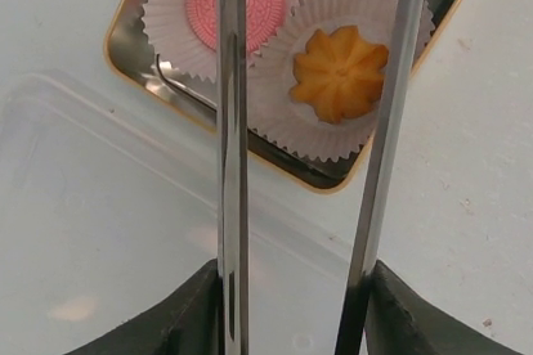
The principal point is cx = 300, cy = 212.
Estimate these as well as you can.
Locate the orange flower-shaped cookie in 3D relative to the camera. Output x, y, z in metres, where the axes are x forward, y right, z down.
[0.221, 0.018, -0.059]
